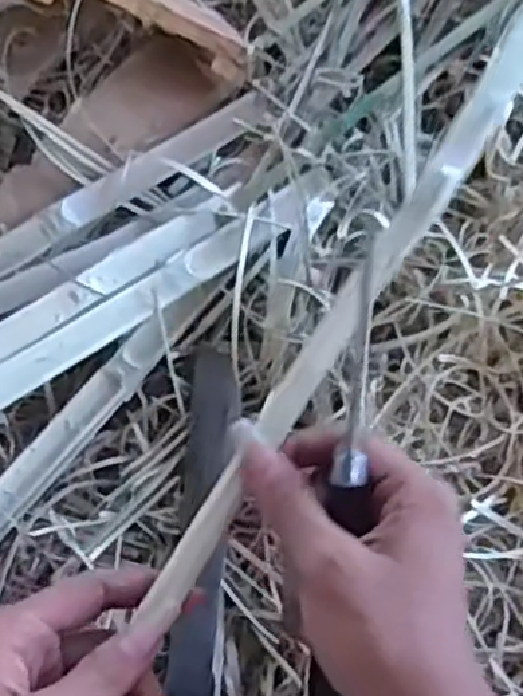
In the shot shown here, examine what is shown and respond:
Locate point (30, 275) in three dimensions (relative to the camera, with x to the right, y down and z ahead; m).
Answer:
(-0.174, -0.053, 0.692)

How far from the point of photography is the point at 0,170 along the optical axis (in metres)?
0.720

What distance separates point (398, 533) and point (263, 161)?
0.457 metres

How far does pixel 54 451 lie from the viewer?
0.662 m

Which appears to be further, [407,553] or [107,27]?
[107,27]

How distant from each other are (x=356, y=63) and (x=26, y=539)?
45.1 cm

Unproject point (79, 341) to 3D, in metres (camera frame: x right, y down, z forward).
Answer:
(-0.132, -0.004, 0.665)

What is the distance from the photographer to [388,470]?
13.79 inches

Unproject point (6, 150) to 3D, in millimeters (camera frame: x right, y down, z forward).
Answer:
(-198, -151, 725)

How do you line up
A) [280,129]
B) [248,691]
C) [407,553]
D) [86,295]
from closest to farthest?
[407,553], [248,691], [86,295], [280,129]

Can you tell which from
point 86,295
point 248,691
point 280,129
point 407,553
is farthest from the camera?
point 280,129

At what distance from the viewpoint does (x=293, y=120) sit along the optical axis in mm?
744

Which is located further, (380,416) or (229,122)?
(229,122)

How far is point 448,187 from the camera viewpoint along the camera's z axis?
389mm

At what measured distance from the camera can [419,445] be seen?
646mm

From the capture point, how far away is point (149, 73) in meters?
0.764

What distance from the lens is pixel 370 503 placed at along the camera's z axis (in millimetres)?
351

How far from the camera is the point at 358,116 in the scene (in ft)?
2.401

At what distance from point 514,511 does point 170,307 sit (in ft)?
0.947

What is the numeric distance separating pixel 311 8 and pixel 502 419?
361 millimetres

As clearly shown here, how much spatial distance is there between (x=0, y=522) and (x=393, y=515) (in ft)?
1.278

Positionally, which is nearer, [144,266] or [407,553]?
[407,553]

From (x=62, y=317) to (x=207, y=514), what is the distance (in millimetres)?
340
